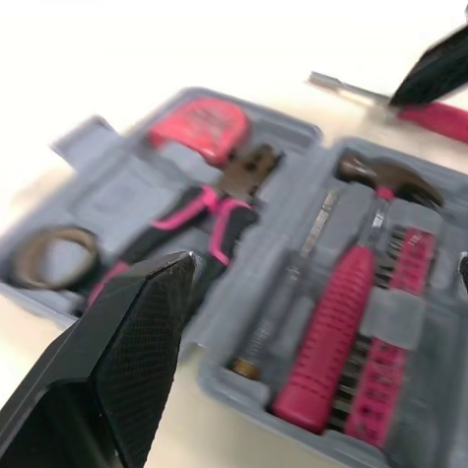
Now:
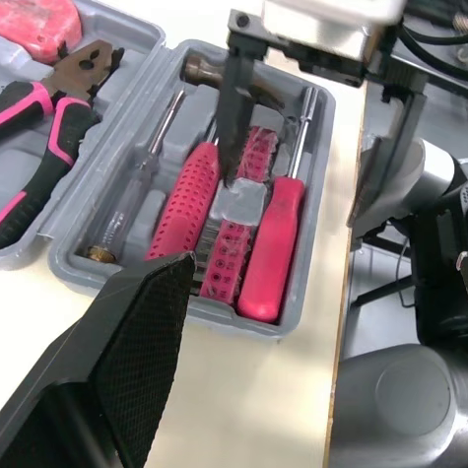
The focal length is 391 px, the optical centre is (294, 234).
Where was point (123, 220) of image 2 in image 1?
[271, 330]
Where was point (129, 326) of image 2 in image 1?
on the gripper
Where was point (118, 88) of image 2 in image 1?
[276, 189]
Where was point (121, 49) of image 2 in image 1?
[281, 151]
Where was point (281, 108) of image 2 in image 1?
[439, 207]
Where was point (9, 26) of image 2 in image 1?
[192, 136]
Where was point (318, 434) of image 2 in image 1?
out of view
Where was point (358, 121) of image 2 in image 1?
out of view
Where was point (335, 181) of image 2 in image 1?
out of view
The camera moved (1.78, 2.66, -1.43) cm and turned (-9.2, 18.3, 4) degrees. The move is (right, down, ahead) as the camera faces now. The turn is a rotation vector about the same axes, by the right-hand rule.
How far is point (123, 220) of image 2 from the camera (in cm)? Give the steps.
In image 1: (271, 330)
Lens distortion: small
Corrected for the turn = (271, 330) rotated by (9.2, -18.3, -4) degrees = (146, 275)
Disparity in y = 275 − 220 = 55 px
Pixels from centre = 275 − 234 = 41 px
Depth = (focal length × move down − pixels from centre × move ahead) ÷ disparity = (391 × 2.66 − 41 × (-1.43)) ÷ 55 = (1040.06 − (-58.63)) ÷ 55 = 1098.69 ÷ 55 = 20.0 cm
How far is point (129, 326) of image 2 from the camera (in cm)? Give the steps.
In image 1: it moves with the camera, so can't triangulate
Depth ≈ 6.4 cm
